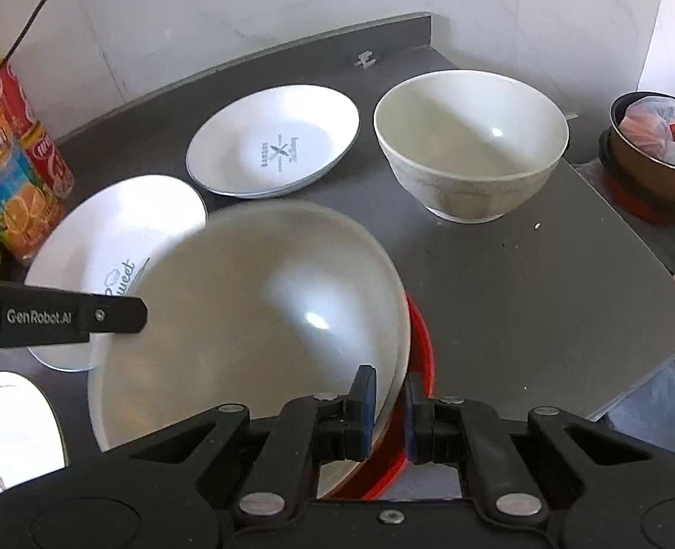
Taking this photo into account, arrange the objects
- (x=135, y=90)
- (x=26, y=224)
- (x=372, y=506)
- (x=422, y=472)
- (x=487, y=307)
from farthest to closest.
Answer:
(x=135, y=90)
(x=26, y=224)
(x=487, y=307)
(x=422, y=472)
(x=372, y=506)

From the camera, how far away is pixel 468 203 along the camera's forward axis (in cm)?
30.1

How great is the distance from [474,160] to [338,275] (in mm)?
260

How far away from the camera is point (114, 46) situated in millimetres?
428

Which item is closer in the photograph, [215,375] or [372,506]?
[372,506]

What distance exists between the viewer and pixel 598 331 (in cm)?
27.6

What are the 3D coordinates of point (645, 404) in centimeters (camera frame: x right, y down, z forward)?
(44.8, 19.7, 50.3)

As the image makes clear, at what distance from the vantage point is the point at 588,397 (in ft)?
0.823

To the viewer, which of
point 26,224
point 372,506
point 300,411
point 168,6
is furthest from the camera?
point 168,6

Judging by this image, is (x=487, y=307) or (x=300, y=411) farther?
(x=487, y=307)

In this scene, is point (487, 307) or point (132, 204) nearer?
point (487, 307)

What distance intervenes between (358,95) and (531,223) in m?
0.266

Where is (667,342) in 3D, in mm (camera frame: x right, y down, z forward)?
(248, 53, 257)

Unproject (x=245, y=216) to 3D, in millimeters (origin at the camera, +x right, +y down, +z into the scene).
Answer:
(-44, -27, 202)

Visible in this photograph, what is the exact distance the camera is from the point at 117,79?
0.461 m

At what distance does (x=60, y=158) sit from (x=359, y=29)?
1.393 feet

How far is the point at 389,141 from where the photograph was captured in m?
0.333

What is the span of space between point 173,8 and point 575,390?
561mm

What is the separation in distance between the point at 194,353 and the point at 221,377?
0.017 meters

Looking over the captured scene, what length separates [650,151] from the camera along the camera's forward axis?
55.7 cm

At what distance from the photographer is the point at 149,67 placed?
1.533 feet

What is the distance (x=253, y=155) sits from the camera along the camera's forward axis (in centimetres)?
43.8

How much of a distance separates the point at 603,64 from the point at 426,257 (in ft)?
2.332
